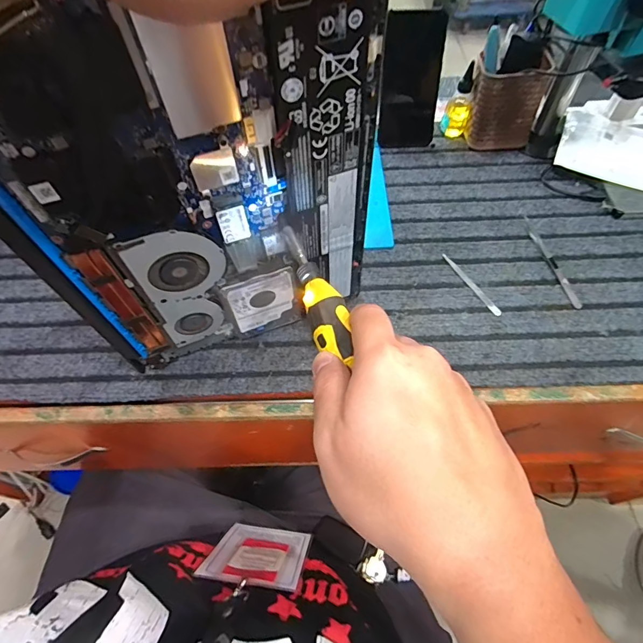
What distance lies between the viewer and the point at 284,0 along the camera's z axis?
0.647 feet

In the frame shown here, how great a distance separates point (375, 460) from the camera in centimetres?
17.9

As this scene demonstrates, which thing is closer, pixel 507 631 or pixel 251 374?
pixel 507 631

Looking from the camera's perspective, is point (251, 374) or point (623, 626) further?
point (623, 626)

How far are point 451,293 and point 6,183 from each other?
0.413 meters

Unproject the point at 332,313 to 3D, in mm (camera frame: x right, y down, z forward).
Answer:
(7, -5, 270)

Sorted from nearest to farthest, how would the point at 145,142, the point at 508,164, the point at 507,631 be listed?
the point at 507,631, the point at 145,142, the point at 508,164

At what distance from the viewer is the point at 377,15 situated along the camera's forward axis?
225 millimetres

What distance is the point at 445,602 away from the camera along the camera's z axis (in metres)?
0.164

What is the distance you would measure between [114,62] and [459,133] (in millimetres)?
553

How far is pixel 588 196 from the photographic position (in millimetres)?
547

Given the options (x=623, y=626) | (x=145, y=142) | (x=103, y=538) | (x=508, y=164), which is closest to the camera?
(x=145, y=142)

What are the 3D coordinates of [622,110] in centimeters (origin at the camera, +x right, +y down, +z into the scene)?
(42.6, -29.9, 58.1)

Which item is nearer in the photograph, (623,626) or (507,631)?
(507,631)

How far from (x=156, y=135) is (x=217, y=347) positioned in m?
0.257

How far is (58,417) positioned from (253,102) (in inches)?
14.65

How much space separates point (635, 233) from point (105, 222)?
1.941 ft

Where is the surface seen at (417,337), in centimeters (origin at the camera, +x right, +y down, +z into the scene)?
(10.5, 1.8, 45.2)

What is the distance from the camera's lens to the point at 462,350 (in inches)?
17.24

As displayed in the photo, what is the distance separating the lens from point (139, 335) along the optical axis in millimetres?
375

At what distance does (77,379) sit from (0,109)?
0.316m

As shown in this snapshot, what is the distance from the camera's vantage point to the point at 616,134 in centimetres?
58.0

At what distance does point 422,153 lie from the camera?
612 millimetres
